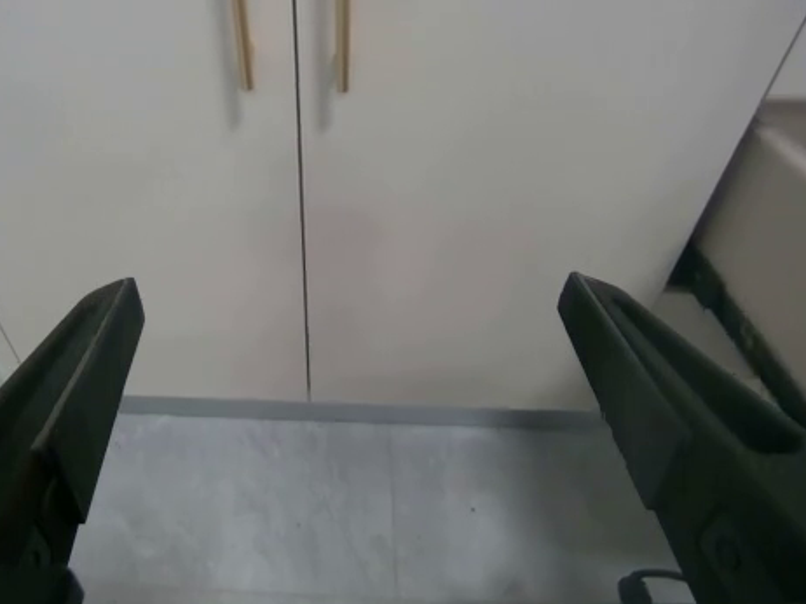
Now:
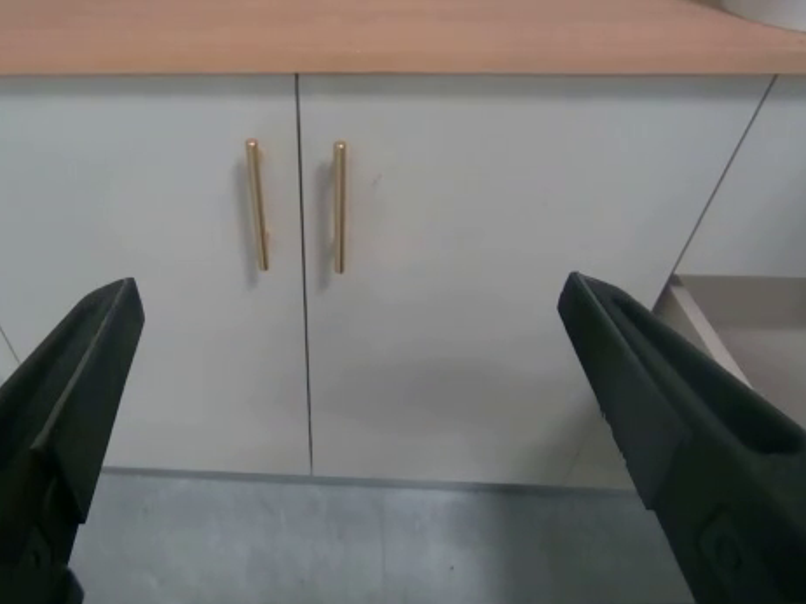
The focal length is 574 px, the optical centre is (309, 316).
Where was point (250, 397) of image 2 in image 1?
[235, 292]
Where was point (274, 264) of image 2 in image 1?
[260, 85]
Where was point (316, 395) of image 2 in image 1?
[314, 288]
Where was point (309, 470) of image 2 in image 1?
[306, 394]
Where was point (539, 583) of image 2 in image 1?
[574, 526]
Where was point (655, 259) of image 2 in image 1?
[739, 75]
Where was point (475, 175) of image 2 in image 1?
out of view
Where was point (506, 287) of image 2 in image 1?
[549, 122]
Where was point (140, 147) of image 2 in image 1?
out of view
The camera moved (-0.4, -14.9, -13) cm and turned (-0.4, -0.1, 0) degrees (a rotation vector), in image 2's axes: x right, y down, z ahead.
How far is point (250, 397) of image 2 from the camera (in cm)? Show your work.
Same point in image 1: (235, 292)
Lens distortion: small
Corrected for the turn = (235, 292) rotated by (0.4, 0.1, 0) degrees = (236, 288)
Shift in y = 288 - 397 = -109 px
Pixels from centre = 288 - 316 = -28 px
Depth = (focal length · move down - pixels from centre · move ahead) / shift = (574 · (-14.9) - (-28) · (-13)) / (-109) = (-8552.6 - 364) / (-109) = -8916.6 / (-109) = 81.8 cm
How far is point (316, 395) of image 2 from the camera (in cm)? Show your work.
Same point in image 1: (314, 288)
Lens distortion: small
Corrected for the turn = (314, 288) rotated by (0.4, 0.1, 0) degrees = (315, 284)
Shift in y = 284 - 395 = -111 px
Pixels from centre = 284 - 316 = -32 px
Depth = (focal length · move down - pixels from centre · move ahead) / shift = (574 · (-14.9) - (-32) · (-13)) / (-111) = (-8552.6 - 416) / (-111) = -8968.6 / (-111) = 80.8 cm
